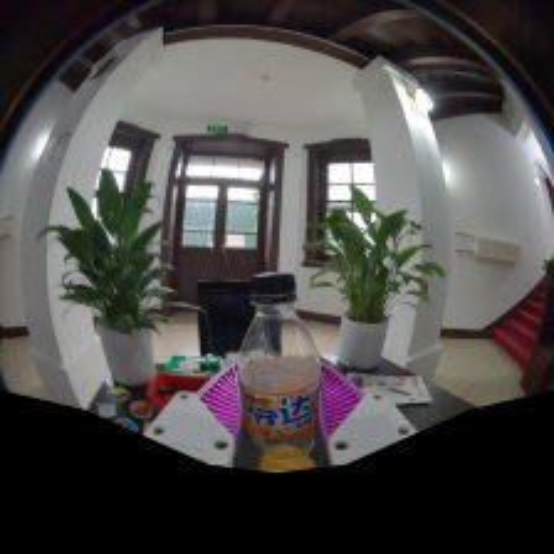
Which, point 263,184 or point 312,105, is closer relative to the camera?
point 312,105

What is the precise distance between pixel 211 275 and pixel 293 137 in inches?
122.79

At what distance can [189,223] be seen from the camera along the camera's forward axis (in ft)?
12.451

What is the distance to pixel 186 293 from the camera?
3.878 metres

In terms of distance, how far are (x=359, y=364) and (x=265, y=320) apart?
634 mm

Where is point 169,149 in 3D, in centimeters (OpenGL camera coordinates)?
(-207.1, 239.8, -318.9)

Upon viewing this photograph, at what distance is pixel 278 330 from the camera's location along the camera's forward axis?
0.111 metres

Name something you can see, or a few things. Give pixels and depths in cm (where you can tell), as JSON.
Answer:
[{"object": "dark chair", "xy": [236, 307], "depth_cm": 106.1}, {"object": "upright bottle", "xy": [280, 384]}]

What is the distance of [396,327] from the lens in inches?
49.38

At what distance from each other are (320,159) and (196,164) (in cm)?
242.7

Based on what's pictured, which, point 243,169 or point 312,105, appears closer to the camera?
point 312,105

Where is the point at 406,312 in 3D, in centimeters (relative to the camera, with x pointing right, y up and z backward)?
(82.5, -23.8, -119.8)

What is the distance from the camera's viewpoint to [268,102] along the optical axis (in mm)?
2599

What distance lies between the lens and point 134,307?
1.461 feet

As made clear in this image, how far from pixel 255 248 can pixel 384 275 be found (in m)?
3.576

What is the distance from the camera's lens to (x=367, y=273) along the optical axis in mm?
646

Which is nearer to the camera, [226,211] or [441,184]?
[441,184]

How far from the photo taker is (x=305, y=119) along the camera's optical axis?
3.065 meters
